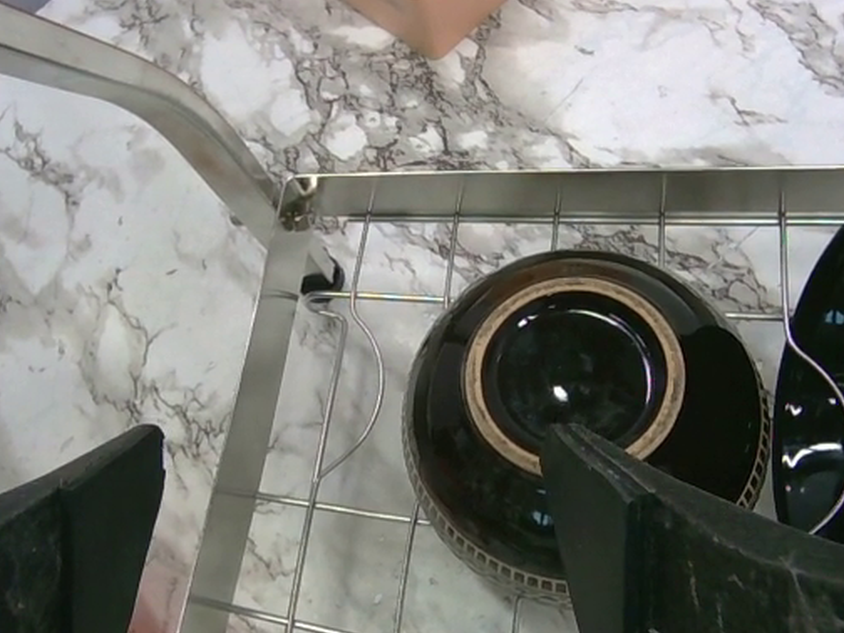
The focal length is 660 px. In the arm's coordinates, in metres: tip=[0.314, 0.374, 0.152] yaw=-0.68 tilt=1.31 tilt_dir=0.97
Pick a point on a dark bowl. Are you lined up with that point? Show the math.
Dark bowl: at (590, 339)
Spot straight below the gripper: (409, 486)
Error right in the image ≈ 0.055 m
Error up in the image ≈ 0.027 m
Image right, in the arm's axes = (cos(yaw), sin(yaw)) = (cos(-0.68), sin(-0.68)) = (0.778, -0.629)
Image up, in the arm's axes = (-sin(yaw), cos(yaw)) = (0.629, 0.778)
Move = error right × image right + error up × image up = 0.055 × (0.778, -0.629) + 0.027 × (0.629, 0.778) = (0.060, -0.014) m
Target = tip + move = (0.314, 0.374) + (0.060, -0.014) = (0.374, 0.360) m
Distance to move = √(0.060² + (-0.014)²) = 0.062 m
Lined up (within 0.02 m)? 0.062 ≥ 0.02, so no
